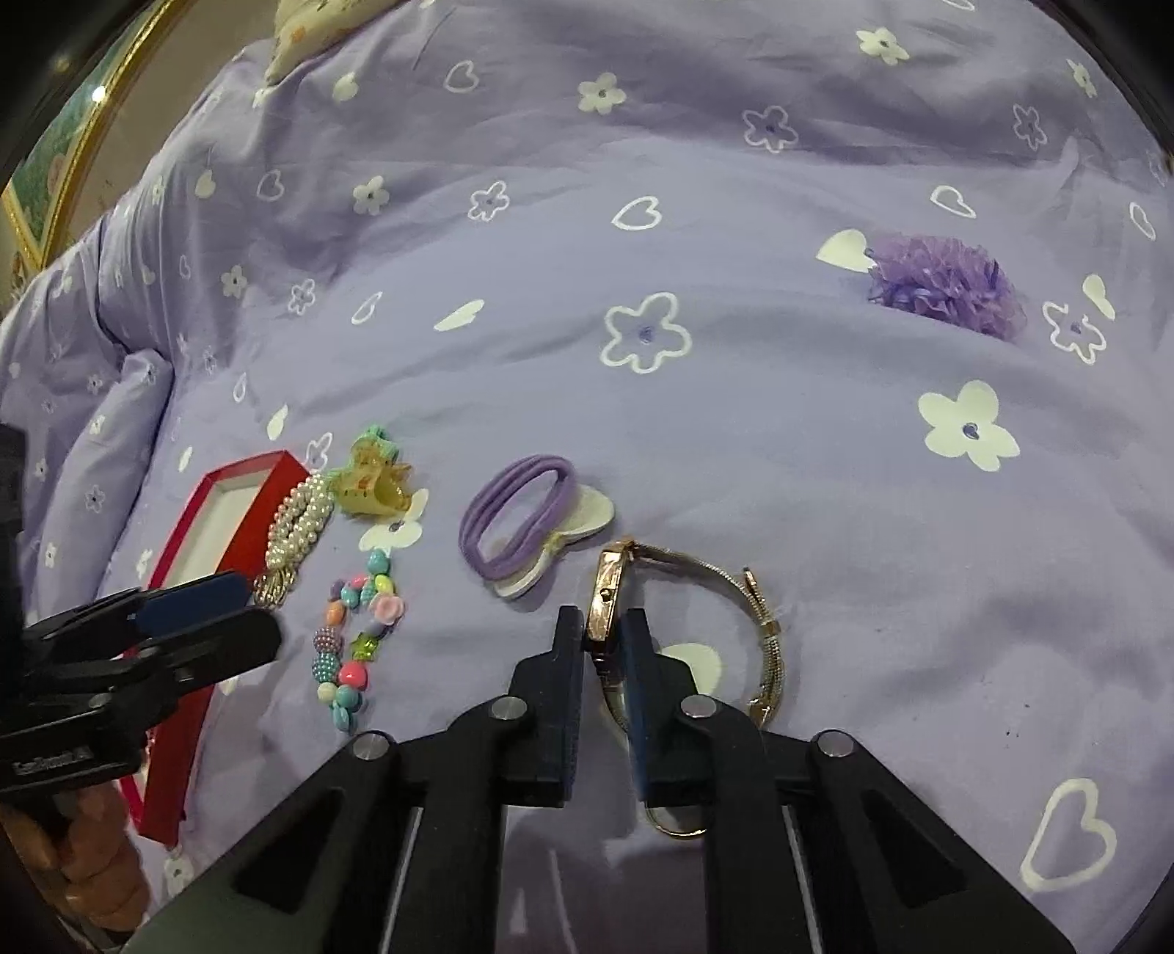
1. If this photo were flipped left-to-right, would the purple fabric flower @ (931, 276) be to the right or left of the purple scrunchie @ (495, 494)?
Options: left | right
left
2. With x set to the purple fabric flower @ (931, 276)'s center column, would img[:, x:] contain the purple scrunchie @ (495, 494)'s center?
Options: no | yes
no
